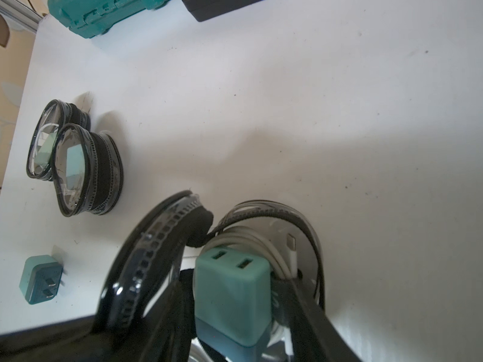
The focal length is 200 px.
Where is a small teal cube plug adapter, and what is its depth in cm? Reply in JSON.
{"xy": [42, 269], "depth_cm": 24.6}
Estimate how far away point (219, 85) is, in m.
0.18
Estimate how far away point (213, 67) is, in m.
0.19
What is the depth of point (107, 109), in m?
0.27
